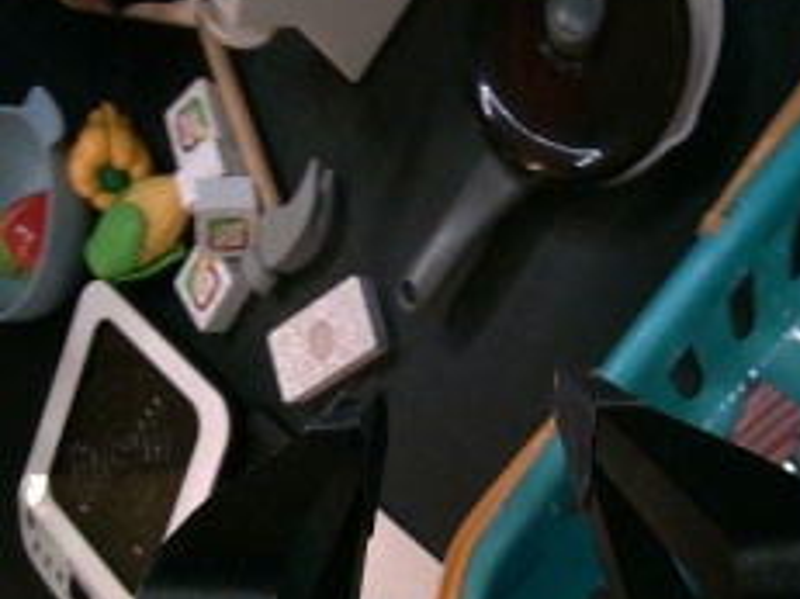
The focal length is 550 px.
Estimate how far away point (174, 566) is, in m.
0.073
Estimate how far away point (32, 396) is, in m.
0.451
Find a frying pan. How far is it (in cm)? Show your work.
Pixel: (576, 32)
Edge pixels: (470, 84), (681, 140)
Size in the image = √((681 − 470)² + (140 − 84)²) = 218 px
Real size ≈ 10.5 cm
Depth = focal length × real size / size in the image = 550 × 10.5 / 218 = 26.5 cm
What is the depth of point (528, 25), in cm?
27.0
